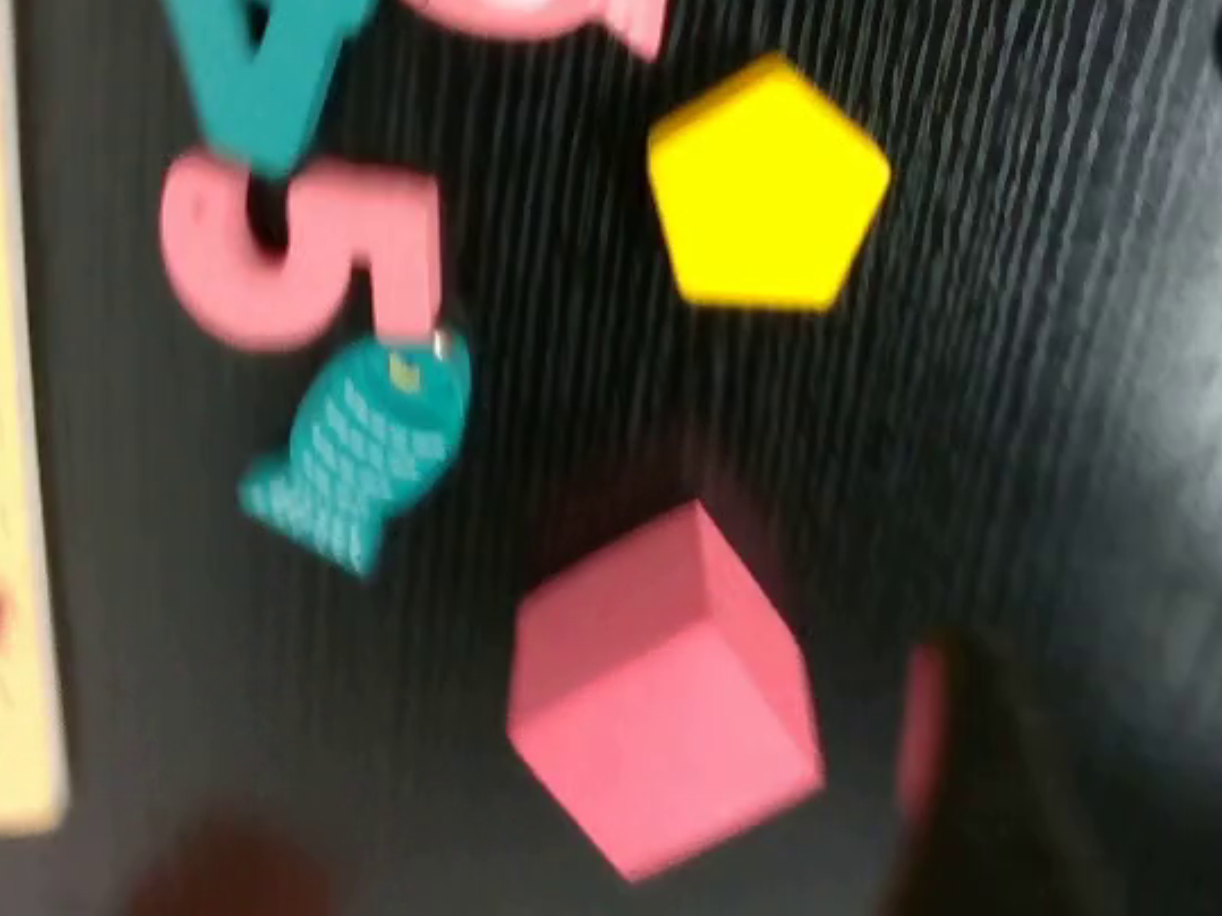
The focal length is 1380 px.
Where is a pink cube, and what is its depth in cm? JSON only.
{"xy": [663, 715], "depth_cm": 21.3}
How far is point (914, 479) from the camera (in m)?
0.224
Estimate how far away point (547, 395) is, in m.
0.219
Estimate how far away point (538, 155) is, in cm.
20.4
